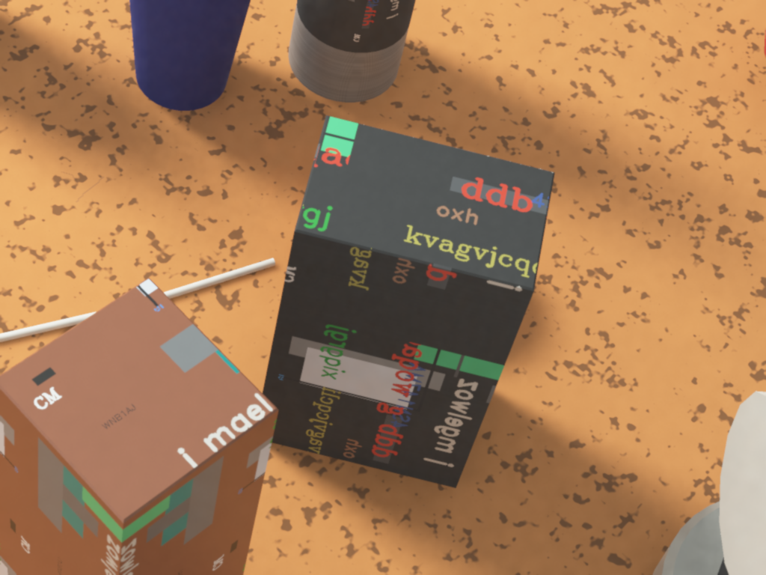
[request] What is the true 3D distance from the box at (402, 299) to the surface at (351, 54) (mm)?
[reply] 239 mm.
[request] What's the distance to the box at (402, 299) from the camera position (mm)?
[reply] 752 mm.
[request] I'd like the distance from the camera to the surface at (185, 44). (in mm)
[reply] 915 mm.
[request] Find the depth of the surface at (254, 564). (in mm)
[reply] 830 mm.
